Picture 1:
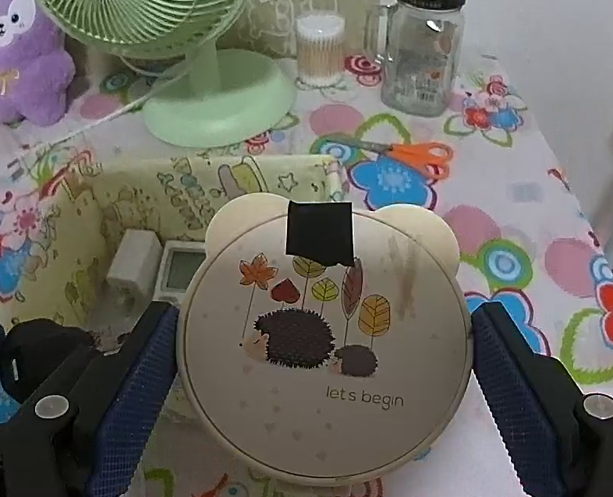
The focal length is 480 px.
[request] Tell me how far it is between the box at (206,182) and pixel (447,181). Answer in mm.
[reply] 225
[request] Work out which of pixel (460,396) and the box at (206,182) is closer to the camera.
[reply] pixel (460,396)
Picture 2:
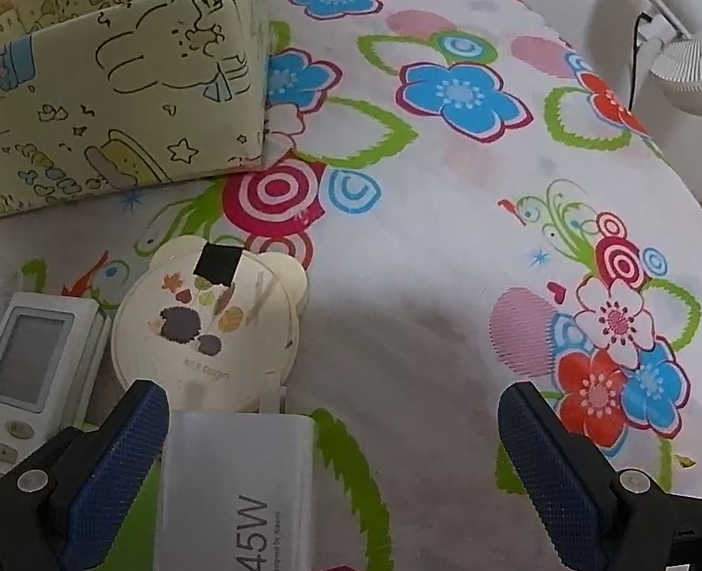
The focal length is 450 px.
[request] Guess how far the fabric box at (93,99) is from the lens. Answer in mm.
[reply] 151
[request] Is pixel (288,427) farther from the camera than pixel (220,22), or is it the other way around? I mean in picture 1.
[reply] pixel (220,22)
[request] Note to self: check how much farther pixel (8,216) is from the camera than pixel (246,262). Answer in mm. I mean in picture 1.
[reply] 298
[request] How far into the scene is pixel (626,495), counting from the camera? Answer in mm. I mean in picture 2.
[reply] 65
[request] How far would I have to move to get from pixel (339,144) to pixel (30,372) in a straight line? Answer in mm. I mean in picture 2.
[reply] 176
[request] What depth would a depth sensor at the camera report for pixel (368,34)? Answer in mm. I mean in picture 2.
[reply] 287
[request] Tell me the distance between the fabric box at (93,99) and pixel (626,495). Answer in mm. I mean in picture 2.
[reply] 211
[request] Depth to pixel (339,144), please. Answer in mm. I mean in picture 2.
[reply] 221
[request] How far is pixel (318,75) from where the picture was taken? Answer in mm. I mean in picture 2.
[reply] 257
